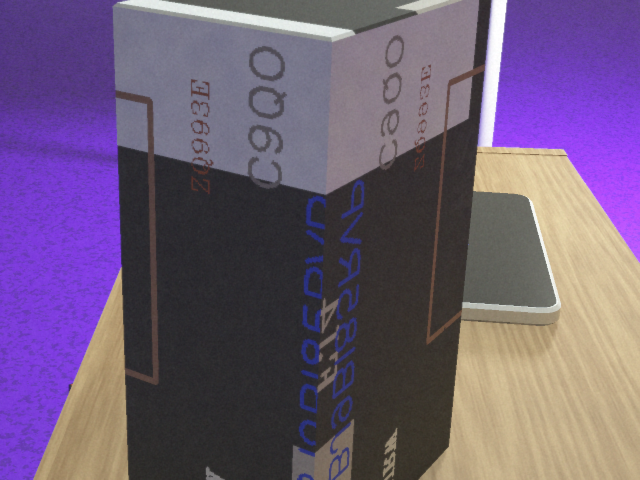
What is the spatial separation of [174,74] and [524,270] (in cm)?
25.6

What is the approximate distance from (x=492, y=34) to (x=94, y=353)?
135.3 cm

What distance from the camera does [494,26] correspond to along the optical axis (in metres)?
1.666

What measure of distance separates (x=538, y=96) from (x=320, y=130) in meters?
2.145

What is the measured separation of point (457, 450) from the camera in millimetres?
360

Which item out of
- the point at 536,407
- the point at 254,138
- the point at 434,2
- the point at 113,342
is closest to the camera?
the point at 254,138

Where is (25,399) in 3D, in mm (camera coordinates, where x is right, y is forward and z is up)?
(-296, 1110, -160)

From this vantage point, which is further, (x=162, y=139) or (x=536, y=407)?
(x=536, y=407)

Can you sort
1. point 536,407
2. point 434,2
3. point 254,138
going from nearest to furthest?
1. point 254,138
2. point 434,2
3. point 536,407

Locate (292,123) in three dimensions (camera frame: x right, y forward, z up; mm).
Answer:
(-6, 246, 26)

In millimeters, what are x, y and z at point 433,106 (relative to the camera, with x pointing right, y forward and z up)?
(30, 288, 35)

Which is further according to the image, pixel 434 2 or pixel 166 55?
pixel 434 2

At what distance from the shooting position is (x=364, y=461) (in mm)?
302

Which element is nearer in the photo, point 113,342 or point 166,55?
point 166,55

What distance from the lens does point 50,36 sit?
2684 mm

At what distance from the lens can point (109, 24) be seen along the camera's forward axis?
2843mm

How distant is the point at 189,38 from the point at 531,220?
313 millimetres

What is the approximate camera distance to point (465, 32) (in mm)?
295

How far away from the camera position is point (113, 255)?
145.6cm

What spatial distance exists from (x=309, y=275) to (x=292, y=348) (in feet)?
0.068

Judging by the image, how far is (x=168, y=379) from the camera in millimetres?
292

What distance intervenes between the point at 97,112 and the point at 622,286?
170.9 cm

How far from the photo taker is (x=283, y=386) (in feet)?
0.892
